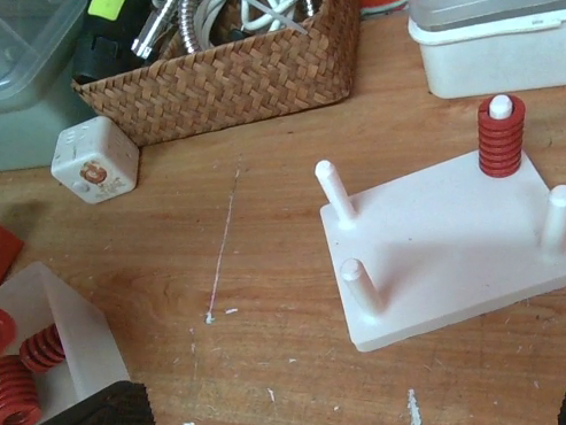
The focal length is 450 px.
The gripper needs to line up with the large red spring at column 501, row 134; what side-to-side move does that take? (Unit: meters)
right: 0.092 m

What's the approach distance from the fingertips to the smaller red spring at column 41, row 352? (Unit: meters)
around 0.191 m

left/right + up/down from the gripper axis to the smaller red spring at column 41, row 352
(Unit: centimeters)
left: 24.2 cm, down: 15.2 cm

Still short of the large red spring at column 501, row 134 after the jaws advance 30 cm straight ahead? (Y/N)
N

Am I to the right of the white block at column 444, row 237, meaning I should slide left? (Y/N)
N

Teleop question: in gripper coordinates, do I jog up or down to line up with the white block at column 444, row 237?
down

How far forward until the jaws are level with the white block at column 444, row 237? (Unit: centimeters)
around 21.0 cm

